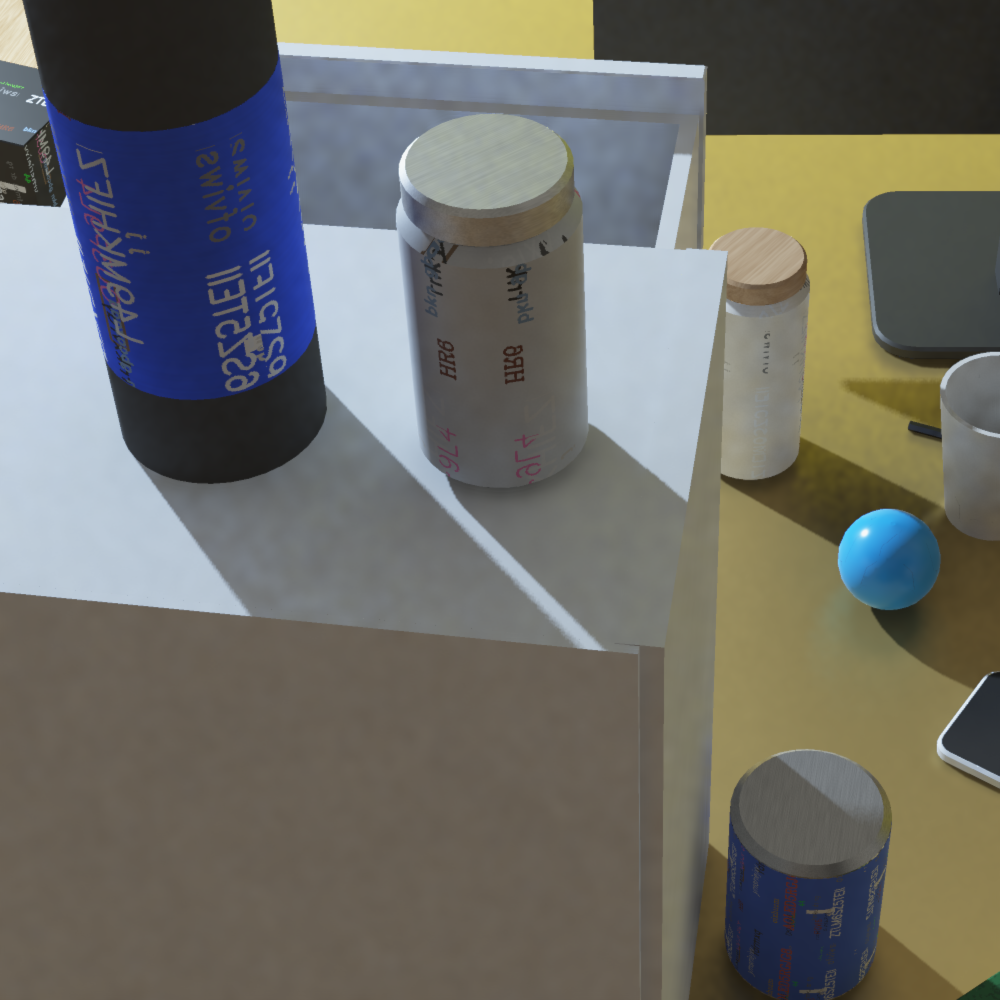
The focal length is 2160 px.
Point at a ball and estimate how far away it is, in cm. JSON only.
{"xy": [889, 559], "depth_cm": 118.9}
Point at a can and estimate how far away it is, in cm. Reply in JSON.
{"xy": [805, 874], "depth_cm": 97.1}
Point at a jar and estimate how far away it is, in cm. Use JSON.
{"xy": [494, 299], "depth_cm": 69.4}
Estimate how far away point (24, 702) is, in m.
0.777
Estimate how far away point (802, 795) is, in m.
0.999
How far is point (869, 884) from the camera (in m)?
0.991
